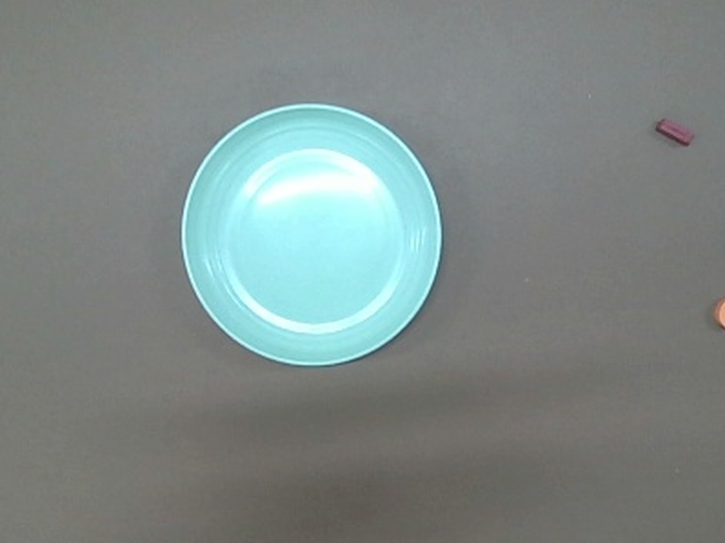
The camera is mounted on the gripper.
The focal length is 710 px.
From the image, the width of the round blue plate at (309, 213) is estimated at 197 millimeters.
